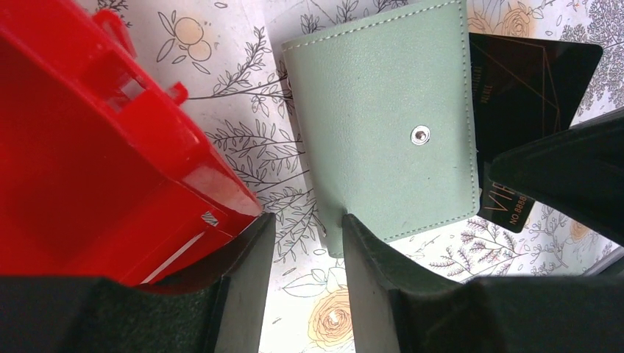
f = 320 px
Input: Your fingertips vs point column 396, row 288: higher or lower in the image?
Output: higher
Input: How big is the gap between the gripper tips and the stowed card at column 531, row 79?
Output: 10.9 cm
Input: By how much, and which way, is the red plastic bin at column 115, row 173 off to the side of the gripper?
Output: 7.0 cm to the left
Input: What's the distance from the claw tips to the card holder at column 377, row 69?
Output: 7.3 cm
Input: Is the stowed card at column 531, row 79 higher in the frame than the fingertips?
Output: yes
